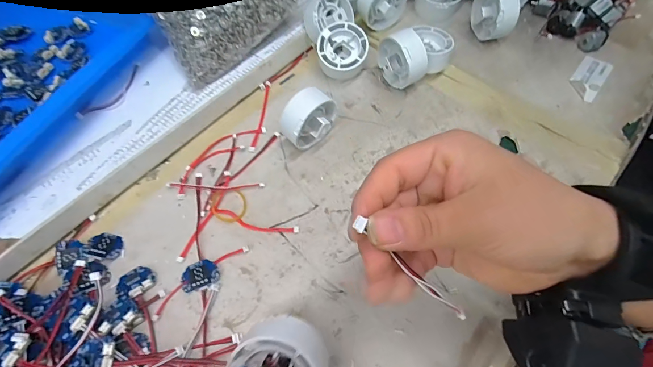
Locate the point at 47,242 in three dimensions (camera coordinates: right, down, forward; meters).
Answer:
(-0.230, 0.049, 0.265)

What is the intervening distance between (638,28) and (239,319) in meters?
0.57

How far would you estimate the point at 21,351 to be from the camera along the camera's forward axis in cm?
21.6

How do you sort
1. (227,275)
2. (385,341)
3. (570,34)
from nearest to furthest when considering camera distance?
(385,341) → (227,275) → (570,34)

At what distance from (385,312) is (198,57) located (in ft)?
0.93

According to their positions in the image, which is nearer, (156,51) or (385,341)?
(385,341)

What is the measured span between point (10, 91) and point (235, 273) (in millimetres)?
293

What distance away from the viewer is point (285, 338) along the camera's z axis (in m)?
0.17

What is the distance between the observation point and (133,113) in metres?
0.31

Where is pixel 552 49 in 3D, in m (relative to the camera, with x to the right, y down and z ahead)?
(0.267, -0.158, 0.381)

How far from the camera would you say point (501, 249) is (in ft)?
0.43

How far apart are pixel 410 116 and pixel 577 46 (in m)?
0.23

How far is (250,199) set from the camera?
0.29 m

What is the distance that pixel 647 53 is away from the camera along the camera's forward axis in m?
0.37

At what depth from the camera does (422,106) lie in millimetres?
341

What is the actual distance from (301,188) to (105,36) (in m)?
0.29

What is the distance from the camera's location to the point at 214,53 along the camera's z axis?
309mm

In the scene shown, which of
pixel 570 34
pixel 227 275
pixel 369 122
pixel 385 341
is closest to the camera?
pixel 385 341

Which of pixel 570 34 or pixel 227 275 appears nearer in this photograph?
pixel 227 275

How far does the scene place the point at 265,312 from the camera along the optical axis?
9.66 inches

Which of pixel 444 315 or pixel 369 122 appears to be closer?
pixel 444 315

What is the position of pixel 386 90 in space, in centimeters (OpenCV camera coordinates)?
(6.6, -10.3, 35.4)
